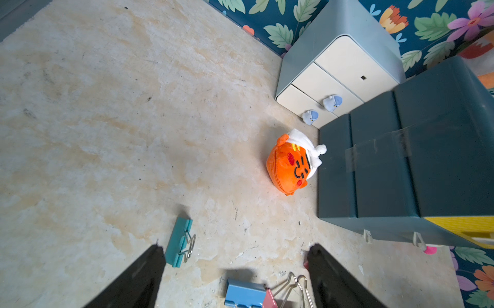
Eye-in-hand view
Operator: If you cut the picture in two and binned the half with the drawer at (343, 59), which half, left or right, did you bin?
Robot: right
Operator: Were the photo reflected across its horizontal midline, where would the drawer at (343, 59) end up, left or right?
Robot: right
